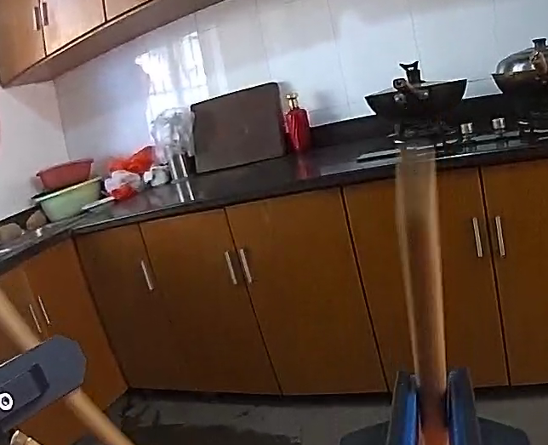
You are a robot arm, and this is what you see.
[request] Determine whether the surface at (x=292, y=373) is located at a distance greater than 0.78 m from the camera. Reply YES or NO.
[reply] YES.
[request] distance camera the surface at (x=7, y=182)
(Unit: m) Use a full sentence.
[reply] The surface at (x=7, y=182) has a depth from the camera of 2.34 m.
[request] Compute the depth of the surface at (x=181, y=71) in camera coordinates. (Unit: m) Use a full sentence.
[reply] The range from the camera to the surface at (x=181, y=71) is 2.26 m.
